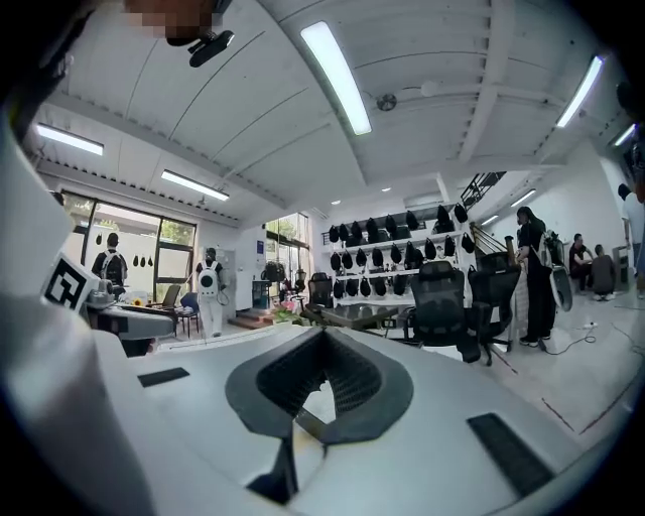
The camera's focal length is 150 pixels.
Q1. Give the range difference of the surface at x=186, y=222 relative to the surface at x=365, y=229.
A1. Close to 0.86 m.

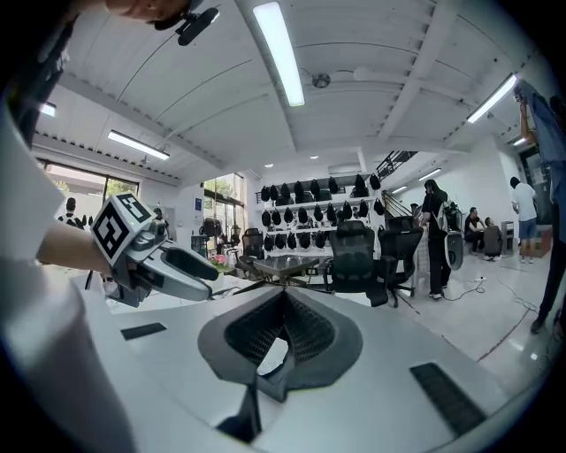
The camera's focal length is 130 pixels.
Q2. Give the range difference of the surface at x=244, y=206 relative to the surface at x=369, y=127.
A2. Close to 3.91 m.

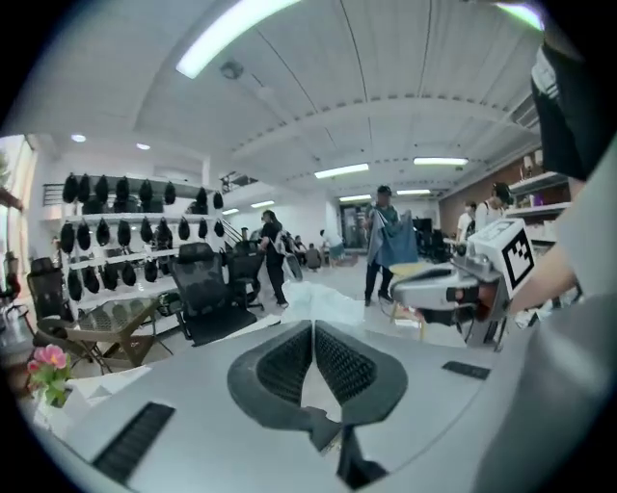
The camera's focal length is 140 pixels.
Q3. Give the range difference of the surface at x=407, y=155 relative to the surface at x=255, y=149.
A3. Close to 0.44 m.

